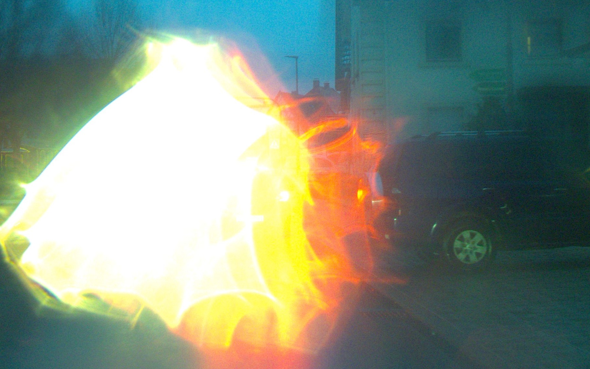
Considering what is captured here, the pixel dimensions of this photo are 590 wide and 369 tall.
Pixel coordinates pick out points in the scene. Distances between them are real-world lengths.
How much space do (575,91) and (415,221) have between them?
19694mm

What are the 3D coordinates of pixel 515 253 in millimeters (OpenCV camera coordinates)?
(2880, 890, 14557)

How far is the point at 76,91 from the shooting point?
29.9 meters

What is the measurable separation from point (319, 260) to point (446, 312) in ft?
32.7

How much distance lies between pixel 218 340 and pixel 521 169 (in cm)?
639

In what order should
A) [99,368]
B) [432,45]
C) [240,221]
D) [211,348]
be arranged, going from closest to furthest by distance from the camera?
[99,368] → [211,348] → [240,221] → [432,45]

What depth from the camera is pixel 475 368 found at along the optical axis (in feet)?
27.8

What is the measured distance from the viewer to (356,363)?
8666mm

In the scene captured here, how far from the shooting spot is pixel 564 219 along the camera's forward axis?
14.7 m

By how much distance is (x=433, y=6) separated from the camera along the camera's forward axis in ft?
112

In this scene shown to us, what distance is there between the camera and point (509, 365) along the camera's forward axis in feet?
27.7

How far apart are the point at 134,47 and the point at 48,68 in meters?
35.2

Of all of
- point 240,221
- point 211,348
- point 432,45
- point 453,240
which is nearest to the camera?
point 211,348

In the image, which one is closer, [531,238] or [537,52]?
[531,238]

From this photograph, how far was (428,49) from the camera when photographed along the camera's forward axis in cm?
3399

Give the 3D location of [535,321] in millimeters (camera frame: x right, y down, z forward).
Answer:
(2294, 1294, 10591)

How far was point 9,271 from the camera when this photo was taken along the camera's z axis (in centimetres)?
2957

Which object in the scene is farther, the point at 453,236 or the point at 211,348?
the point at 453,236

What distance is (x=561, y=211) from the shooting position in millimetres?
14592

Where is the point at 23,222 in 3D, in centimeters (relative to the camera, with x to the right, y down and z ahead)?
(-725, 100, 2978)

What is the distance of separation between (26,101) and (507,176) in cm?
1822

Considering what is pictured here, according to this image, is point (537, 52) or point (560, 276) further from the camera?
point (537, 52)

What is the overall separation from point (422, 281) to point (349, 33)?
27.9 metres
